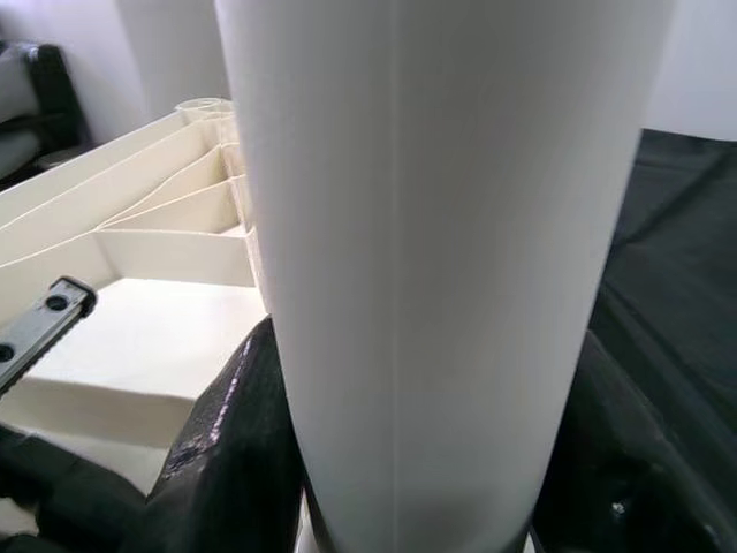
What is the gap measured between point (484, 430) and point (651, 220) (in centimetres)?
41.0

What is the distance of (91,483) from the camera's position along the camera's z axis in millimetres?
135

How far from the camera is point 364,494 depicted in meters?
0.057

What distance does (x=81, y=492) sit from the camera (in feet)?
0.432

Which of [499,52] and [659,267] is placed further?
[659,267]

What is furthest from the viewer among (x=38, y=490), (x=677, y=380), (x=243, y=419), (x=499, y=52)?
(x=677, y=380)

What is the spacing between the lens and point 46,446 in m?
0.136

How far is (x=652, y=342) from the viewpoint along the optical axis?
0.268 meters

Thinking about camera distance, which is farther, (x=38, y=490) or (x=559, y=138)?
(x=38, y=490)

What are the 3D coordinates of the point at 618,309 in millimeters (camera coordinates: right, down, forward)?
(163, 23, 295)

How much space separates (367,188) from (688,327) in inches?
12.12

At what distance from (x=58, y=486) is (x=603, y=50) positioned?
161 millimetres

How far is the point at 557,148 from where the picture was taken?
0.043m

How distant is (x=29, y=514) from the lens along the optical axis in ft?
0.441

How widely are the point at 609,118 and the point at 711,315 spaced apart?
0.315 meters

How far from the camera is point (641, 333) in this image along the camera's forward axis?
27.5cm

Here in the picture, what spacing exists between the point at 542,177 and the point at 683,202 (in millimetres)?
449

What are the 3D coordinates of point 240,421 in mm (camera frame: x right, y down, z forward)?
(-16, 19, 58)

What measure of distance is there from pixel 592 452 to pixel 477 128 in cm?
4.3

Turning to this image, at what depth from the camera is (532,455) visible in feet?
0.185

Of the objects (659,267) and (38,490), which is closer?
(38,490)

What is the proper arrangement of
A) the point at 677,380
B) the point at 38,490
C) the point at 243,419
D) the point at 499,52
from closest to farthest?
the point at 499,52, the point at 243,419, the point at 38,490, the point at 677,380

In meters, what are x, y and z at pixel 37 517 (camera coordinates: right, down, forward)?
(-0.092, 0.069, 0.130)
